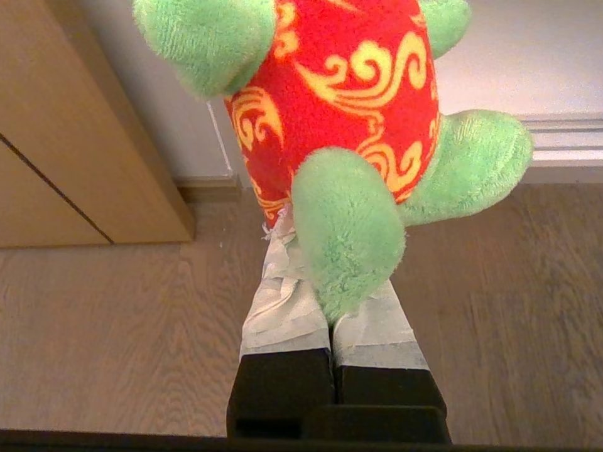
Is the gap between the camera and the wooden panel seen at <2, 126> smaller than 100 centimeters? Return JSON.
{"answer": true}
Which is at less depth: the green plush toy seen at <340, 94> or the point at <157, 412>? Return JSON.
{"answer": "green plush toy seen at <340, 94>"}
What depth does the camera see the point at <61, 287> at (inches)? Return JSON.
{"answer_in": 29.8}
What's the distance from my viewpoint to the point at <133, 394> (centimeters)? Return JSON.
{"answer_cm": 66.8}
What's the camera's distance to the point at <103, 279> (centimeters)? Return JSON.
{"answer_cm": 76.1}
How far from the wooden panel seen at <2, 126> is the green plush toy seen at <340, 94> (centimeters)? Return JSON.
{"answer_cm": 51.1}
